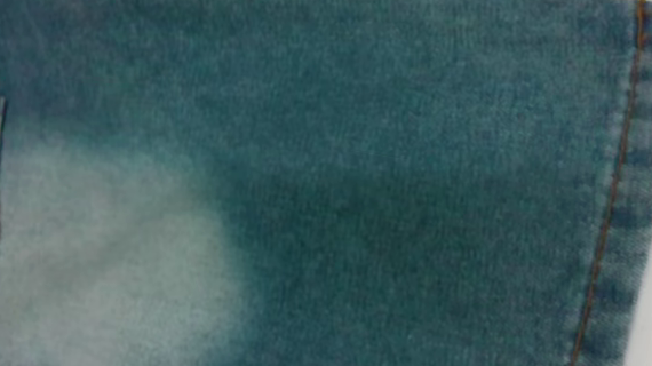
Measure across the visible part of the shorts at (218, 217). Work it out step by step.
True size ≈ 22.9 cm
Edge pixels: (2, 217), (602, 217)
Size in the image = 602 − 2 = 600 px
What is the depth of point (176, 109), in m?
0.27
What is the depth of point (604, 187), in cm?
21.8
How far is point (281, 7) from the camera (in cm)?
26.5
